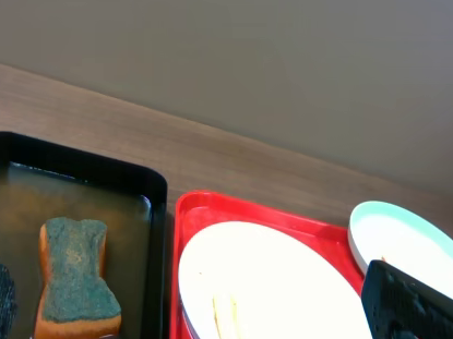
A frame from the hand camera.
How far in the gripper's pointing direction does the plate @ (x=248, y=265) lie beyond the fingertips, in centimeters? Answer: 20.1 centimeters.
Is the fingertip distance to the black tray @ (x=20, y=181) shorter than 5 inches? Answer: No.
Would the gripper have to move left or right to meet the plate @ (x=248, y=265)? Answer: From what I can see, right.
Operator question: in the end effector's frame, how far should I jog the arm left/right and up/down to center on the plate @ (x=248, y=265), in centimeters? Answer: Aligning the claw with the plate @ (x=248, y=265) in the gripper's frame takes 6.2 centimeters right and 18.4 centimeters down.
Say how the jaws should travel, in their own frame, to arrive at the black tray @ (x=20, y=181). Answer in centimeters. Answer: Shift 16.7 centimeters left, 10.6 centimeters down and 23.4 centimeters forward.
